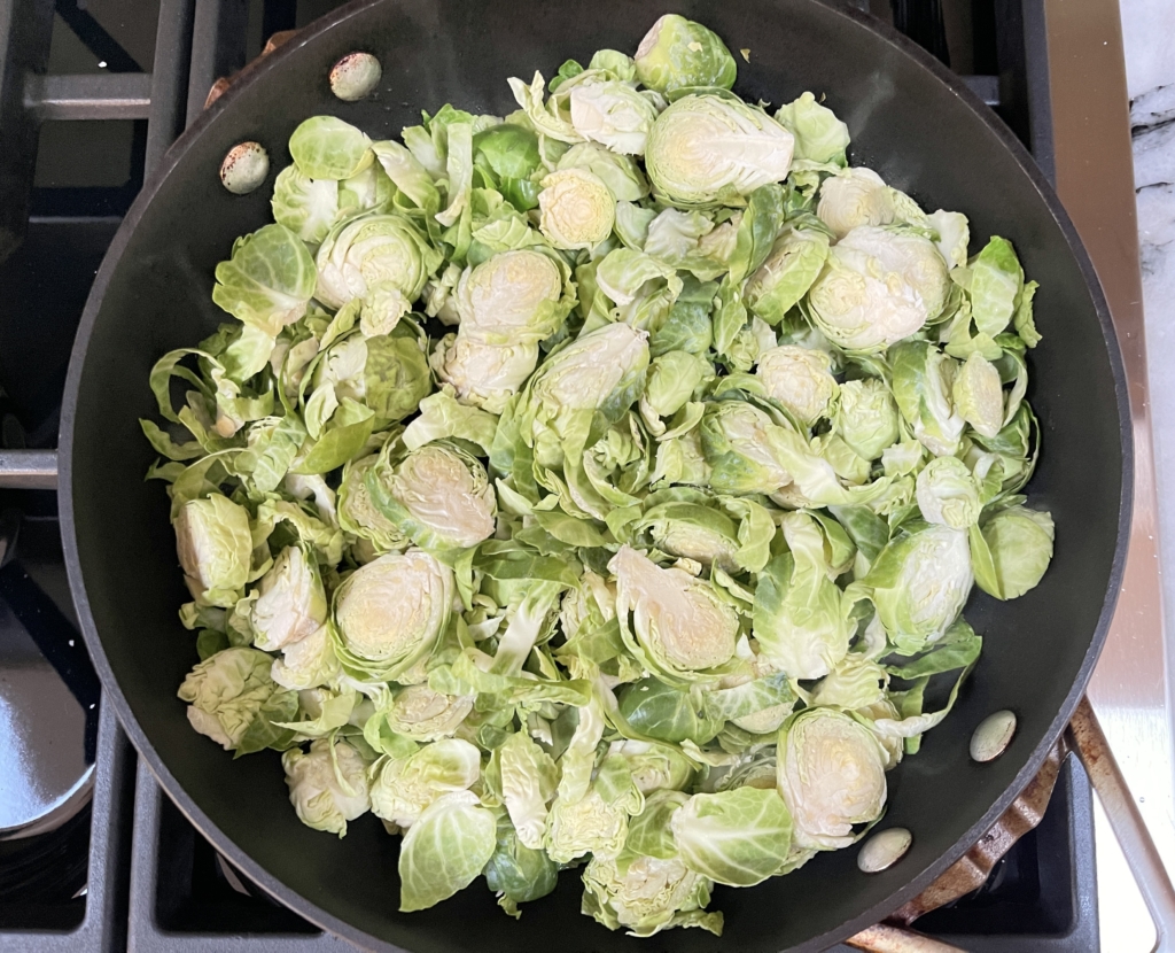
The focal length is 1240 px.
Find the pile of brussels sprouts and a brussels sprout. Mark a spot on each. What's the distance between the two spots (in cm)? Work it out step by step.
Pile of brussels sprouts: at (600, 481), depth ≈ 32.1 cm
Brussels sprout: at (801, 605), depth ≈ 32.3 cm
Offset in the image plane ≈ 6.2 cm
Depth offset = 32.3 − 32.1 = 0.2 cm
Total distance = √(offset in the image plane² + depth offset²) = √(6.2² + 0.2²) = 6.2 cm
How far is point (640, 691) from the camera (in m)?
0.336
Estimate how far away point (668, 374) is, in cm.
33.0
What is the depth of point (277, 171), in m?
0.336
